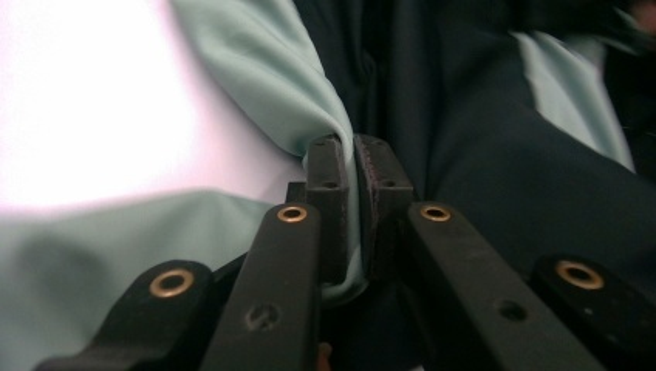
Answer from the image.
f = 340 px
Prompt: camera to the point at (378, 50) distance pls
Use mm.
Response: 176 millimetres

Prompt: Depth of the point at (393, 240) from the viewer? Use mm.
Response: 90 millimetres

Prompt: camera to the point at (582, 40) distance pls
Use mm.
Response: 210 millimetres

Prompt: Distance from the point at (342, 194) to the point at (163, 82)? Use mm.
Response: 110 millimetres

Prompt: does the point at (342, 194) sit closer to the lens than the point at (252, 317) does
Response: nope

